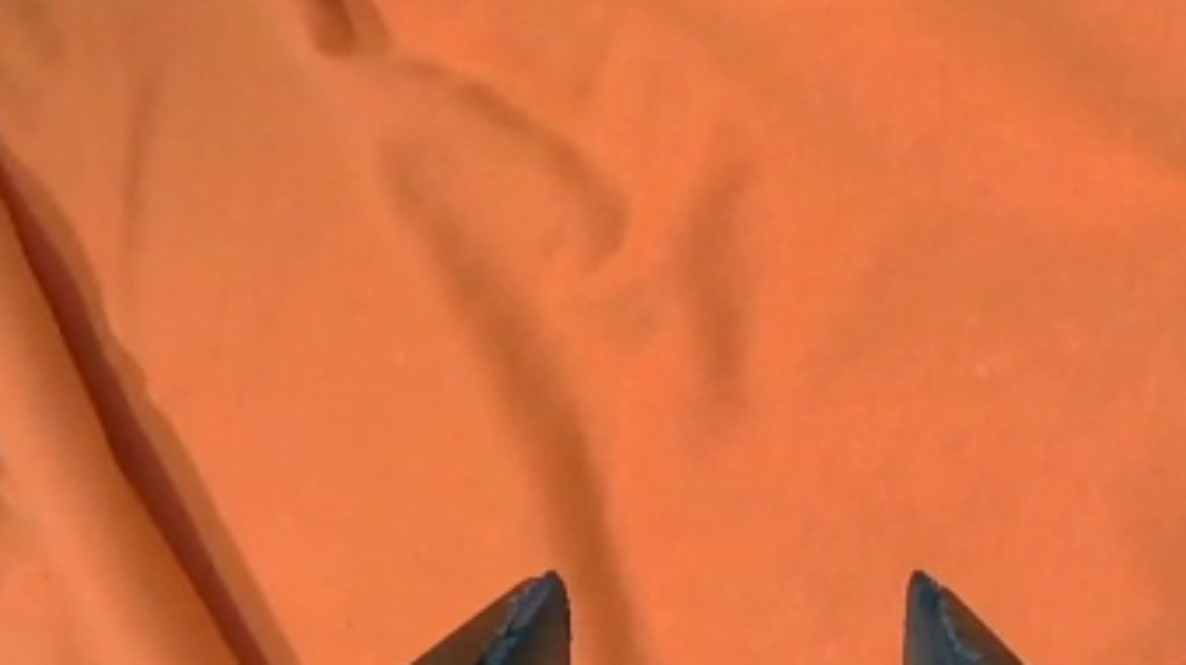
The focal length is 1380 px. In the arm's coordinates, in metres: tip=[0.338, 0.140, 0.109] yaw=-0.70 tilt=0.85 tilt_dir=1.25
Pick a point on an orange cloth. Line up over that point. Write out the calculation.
Orange cloth: pixel (299, 152)
Where the gripper would land: (973, 501)
Offset right in the picture ≈ -0.146 m
Offset up in the picture ≈ 0.064 m
Picture right, in the arm's axes = (cos(yaw), sin(yaw)) = (cos(-0.70), sin(-0.70)) = (0.765, -0.644)
Picture up, in the arm's axes = (-sin(yaw), cos(yaw)) = (0.644, 0.765)
Move = offset right × picture right + offset up × picture up = -0.146 × (0.765, -0.644) + 0.064 × (0.644, 0.765) = (-0.070, 0.143) m
Goal = tip + move = (0.338, 0.140) + (-0.070, 0.143) = (0.268, 0.283) m
Distance to move = √((-0.070)² + 0.143²) = 0.159 m
Lined up to begin with (within 0.02 m)? 0.159 ≥ 0.02, so no
